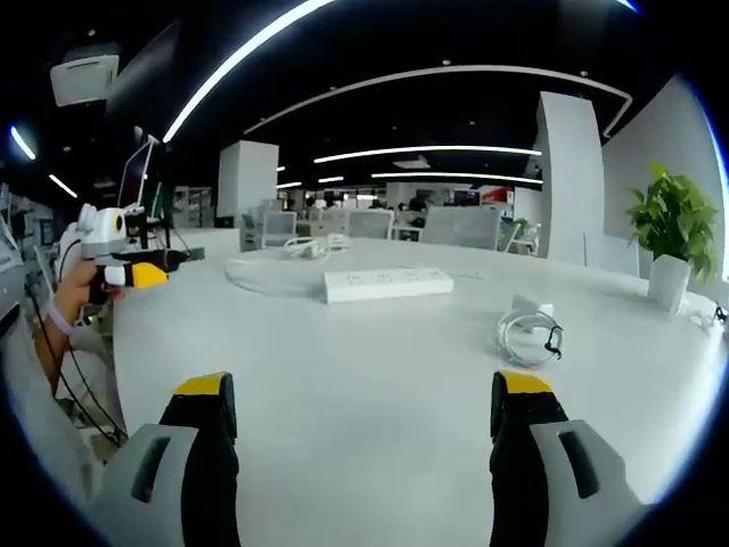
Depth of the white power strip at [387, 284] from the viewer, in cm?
About 33.2 cm
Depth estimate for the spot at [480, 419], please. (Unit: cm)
About 11.9 cm
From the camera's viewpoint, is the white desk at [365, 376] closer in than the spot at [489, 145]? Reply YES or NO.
YES
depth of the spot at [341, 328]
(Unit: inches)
About 9.8 in
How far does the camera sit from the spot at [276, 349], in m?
About 0.202 m
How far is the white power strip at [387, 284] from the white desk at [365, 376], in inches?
About 6.9 in
